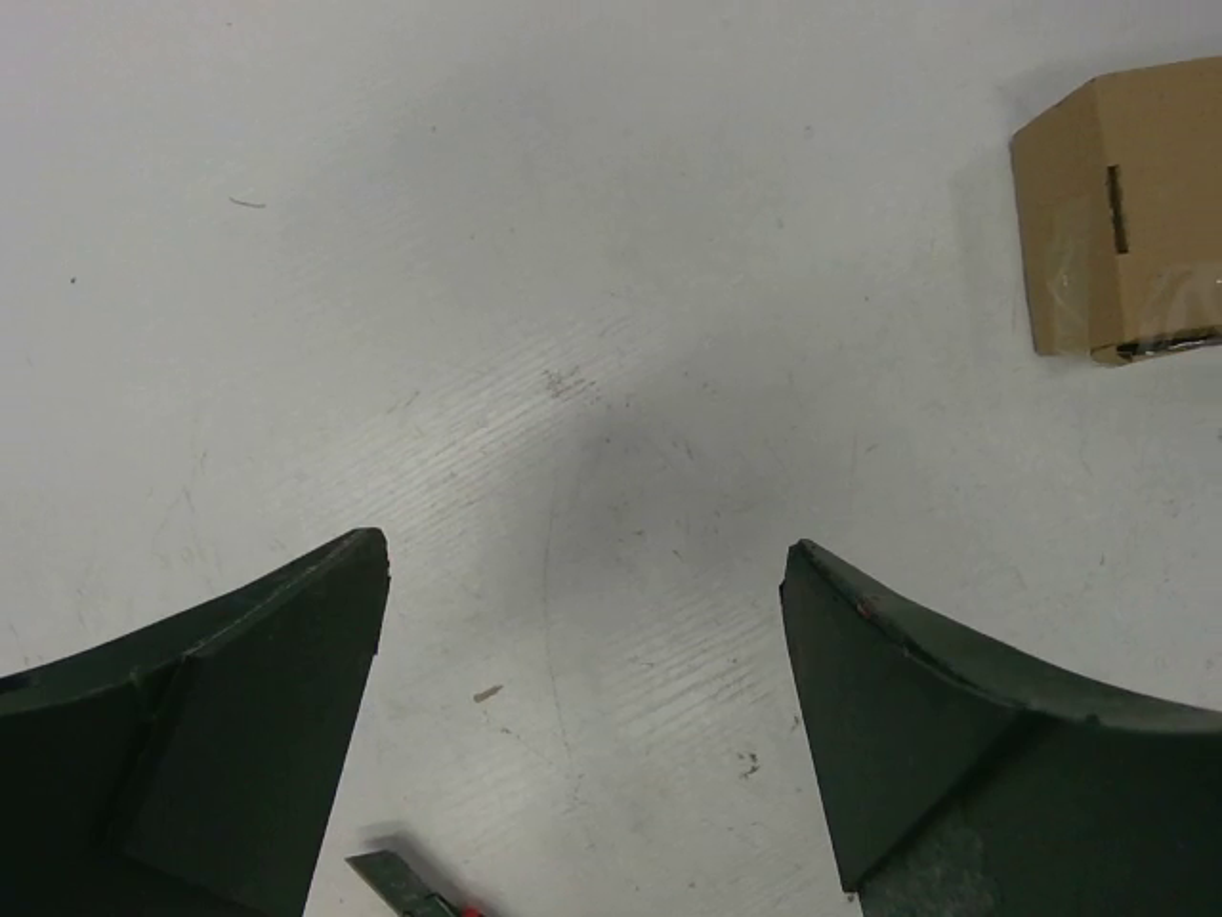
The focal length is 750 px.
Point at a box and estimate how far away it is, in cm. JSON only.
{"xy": [1117, 167], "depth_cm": 24.3}
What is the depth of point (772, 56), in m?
0.29
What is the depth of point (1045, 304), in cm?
27.9
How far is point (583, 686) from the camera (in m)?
0.30
